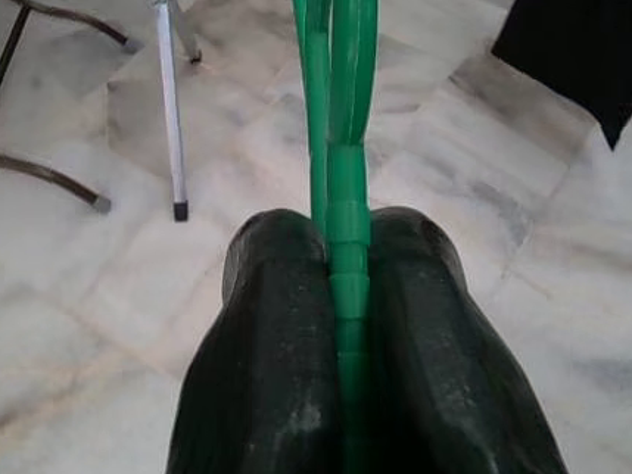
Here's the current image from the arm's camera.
How far is pixel (252, 0) away from pixel (74, 299), in millimetres? Leave out the unit.
873
Find the depth of pixel (566, 162). In millimetres, please. Leave out the unit.
1148
Depth to pixel (252, 0), please. In millimetres, please. Leave out the unit.
1424
Checking: how far is pixel (74, 299) from my camera right now, in millimetres? Leave out the unit.
903
Okay, pixel (591, 155) versus pixel (541, 330): which one's closer to the camera?
pixel (541, 330)
How far into the scene is pixel (9, 277), counting from the camera, in millimetres? Leave out the unit.
916
Camera distance of pixel (620, 326), in millimetres? Leave out the unit.
937
Find the real distance, not the image one, between pixel (9, 277) and pixel (620, 326). In millimetres, please. Leave out the unit.
937
